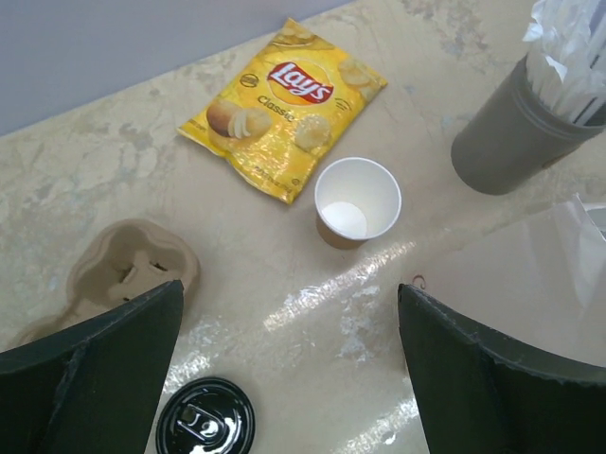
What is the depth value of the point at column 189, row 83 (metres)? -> Maybe 0.498 m.
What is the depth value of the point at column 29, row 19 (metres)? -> Maybe 0.365 m.
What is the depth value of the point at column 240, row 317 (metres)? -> Maybe 0.409 m.
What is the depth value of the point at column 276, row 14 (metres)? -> Maybe 0.521 m.
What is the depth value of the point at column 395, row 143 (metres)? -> Maybe 0.498 m.
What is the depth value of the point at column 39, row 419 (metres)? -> Maybe 0.067 m.
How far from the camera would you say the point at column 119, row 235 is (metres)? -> The camera is 0.357 m from the point at column 119, row 235.
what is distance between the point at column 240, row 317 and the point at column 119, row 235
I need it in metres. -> I get 0.151 m.
